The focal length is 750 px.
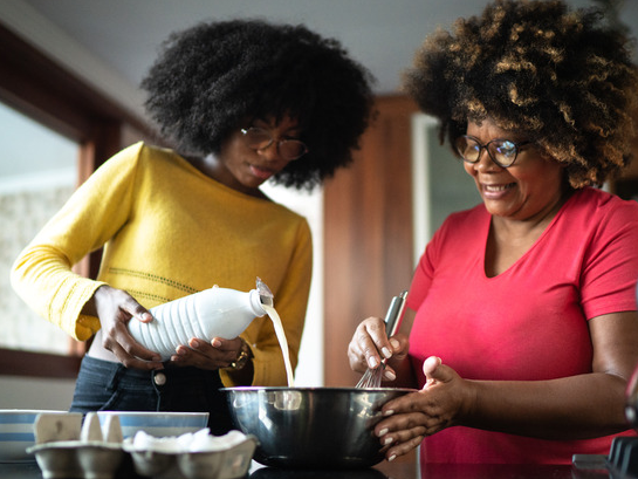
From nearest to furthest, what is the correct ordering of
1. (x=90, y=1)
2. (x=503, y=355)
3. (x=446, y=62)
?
1. (x=503, y=355)
2. (x=446, y=62)
3. (x=90, y=1)

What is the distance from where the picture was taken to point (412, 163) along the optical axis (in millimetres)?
4036

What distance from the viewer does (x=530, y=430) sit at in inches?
44.4

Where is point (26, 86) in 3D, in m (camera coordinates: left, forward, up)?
(1.28, 3.29, 0.67)

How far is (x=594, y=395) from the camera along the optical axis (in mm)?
1095

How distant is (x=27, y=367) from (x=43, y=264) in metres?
2.04

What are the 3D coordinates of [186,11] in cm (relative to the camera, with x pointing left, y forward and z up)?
(57, 320, 98)

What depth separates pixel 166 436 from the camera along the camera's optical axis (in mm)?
938

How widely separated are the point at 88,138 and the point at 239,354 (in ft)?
8.96

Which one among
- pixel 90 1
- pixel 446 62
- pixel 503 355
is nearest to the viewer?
pixel 503 355

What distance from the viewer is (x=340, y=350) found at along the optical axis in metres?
3.95

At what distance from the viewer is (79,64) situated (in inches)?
138

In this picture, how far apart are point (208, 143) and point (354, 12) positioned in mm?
1683

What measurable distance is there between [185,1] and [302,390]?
2564mm

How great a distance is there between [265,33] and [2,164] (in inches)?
76.4

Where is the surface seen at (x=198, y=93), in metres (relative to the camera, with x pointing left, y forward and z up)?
(0.28, 1.74, 0.34)

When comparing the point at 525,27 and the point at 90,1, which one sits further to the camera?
the point at 90,1

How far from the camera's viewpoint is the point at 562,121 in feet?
4.41

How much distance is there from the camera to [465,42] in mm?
1458

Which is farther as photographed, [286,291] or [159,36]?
[159,36]

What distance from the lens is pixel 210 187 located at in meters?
1.60

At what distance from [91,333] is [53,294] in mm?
101

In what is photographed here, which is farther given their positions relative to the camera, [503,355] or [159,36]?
[159,36]
